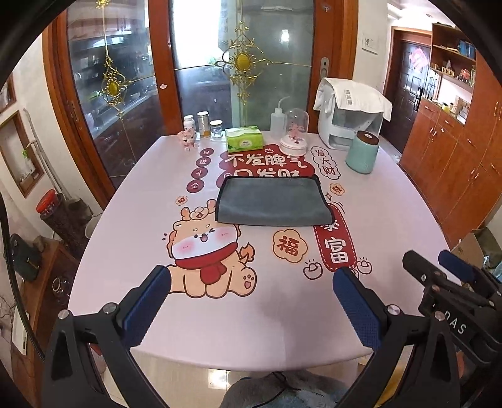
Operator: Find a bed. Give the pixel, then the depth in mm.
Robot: bed not visible
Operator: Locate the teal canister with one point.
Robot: (361, 152)
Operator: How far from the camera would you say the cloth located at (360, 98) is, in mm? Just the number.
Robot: 541
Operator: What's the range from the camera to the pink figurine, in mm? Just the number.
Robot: 697
